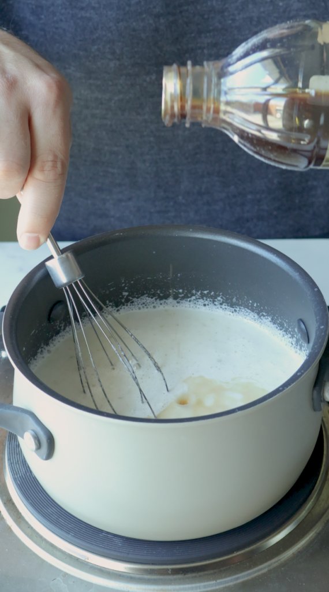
Query: Quick one: is the bottle neck near x=191, y=94 under 1.2 cm wide?
Result: no
Query: How far is the bottle neck near x=191, y=94 from where the picture was taken? Roughly is fine.
Result: approximately 35 cm
